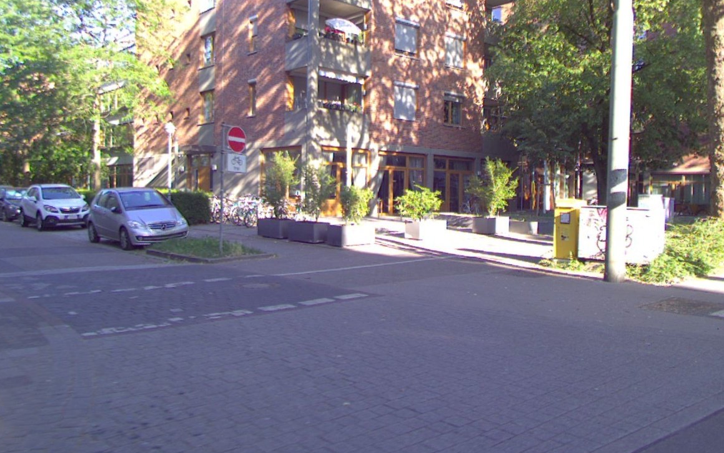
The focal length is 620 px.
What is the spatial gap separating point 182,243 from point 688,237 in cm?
1120

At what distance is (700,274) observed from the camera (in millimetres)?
11089

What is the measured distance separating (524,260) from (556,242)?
91 cm

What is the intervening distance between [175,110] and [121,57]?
6.52 m

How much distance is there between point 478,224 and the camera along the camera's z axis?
2068 centimetres

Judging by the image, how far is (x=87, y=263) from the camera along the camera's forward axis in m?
13.1

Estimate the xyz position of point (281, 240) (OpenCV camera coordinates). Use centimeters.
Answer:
(-227, 39, 1740)

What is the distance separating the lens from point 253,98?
99.6 ft

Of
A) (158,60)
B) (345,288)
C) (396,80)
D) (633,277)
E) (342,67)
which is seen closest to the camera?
(345,288)

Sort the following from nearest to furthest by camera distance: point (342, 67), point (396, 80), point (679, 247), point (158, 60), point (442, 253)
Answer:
point (679, 247)
point (442, 253)
point (342, 67)
point (396, 80)
point (158, 60)

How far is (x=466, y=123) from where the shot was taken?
33.6 meters

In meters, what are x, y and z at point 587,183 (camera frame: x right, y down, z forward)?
(16.54, -3.06, 46.20)

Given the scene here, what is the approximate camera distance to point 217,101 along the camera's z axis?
3223 centimetres

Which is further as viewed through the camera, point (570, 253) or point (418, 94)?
point (418, 94)

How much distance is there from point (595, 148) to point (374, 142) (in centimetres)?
1192

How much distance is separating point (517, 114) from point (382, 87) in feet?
36.6

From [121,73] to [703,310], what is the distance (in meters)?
28.0

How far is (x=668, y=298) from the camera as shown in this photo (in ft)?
29.0

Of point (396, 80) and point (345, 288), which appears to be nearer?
point (345, 288)

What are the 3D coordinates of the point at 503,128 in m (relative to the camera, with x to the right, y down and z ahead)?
(7.08, -4.72, 31.13)

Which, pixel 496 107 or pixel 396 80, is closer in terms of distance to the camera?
pixel 396 80

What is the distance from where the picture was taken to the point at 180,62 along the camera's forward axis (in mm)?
35278

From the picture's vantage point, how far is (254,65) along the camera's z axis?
1164 inches
